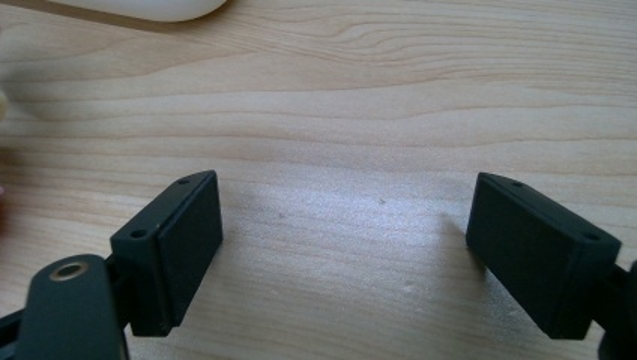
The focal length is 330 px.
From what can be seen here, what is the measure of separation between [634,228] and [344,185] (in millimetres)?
92

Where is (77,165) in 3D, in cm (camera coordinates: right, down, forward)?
(-8.3, -0.5, 11.2)

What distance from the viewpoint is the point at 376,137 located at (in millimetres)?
118

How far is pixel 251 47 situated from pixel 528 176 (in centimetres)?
11.8

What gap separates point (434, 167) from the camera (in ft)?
0.367

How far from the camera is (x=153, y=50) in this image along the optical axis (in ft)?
0.455

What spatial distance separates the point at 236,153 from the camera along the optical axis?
0.114 metres

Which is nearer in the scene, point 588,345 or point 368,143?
point 588,345

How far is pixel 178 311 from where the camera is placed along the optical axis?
0.067m

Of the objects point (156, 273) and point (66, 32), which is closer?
point (156, 273)

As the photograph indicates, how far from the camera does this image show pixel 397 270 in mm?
96

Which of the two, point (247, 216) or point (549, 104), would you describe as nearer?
point (247, 216)

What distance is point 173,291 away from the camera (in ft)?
0.217

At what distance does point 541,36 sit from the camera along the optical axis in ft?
0.469

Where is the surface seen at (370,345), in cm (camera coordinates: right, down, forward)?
(1.4, 4.4, 8.6)

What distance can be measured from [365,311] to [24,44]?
17.6 centimetres

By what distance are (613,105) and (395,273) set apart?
11.1 cm

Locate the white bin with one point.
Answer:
(150,6)
